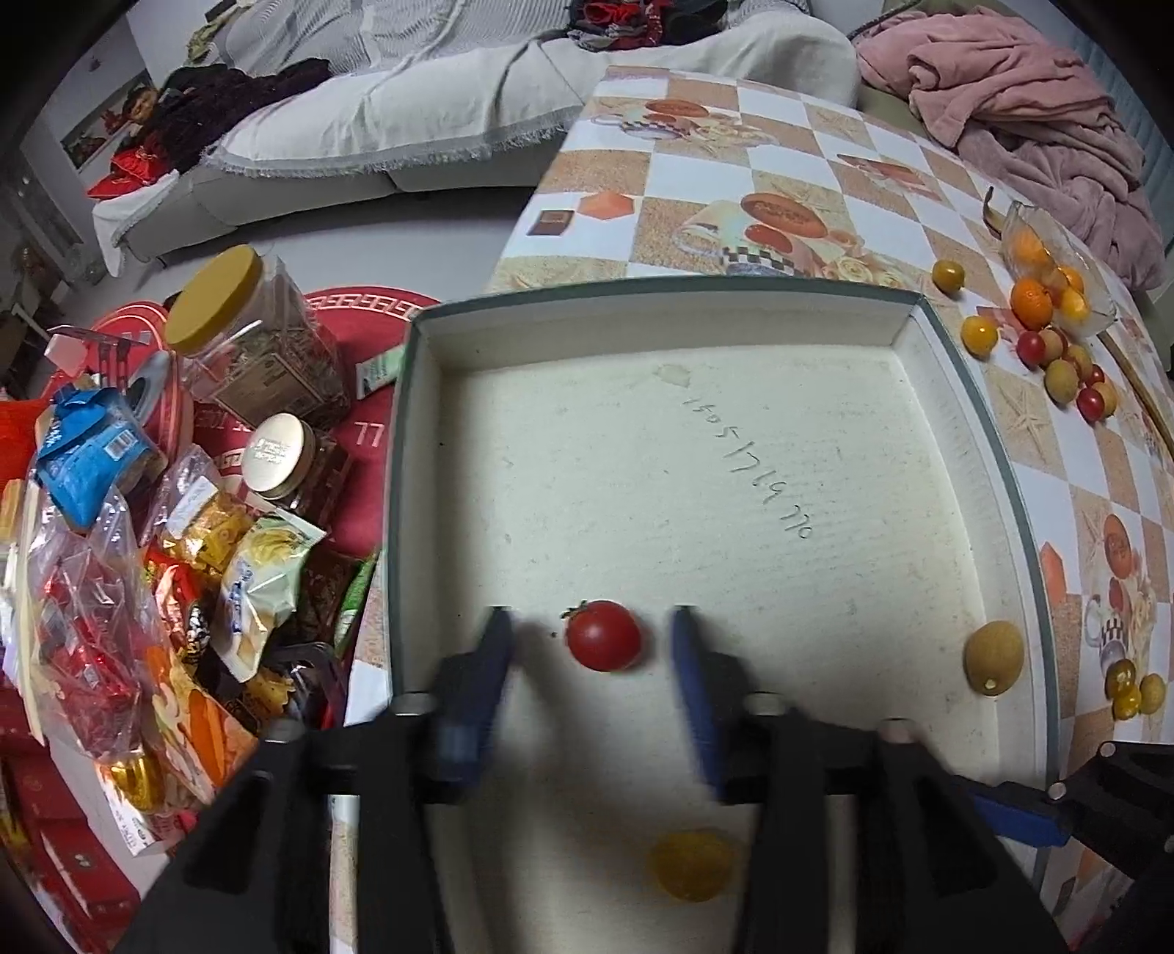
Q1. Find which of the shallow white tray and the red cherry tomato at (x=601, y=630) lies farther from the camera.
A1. The shallow white tray

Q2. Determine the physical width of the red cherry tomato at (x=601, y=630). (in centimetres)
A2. 1.9 centimeters

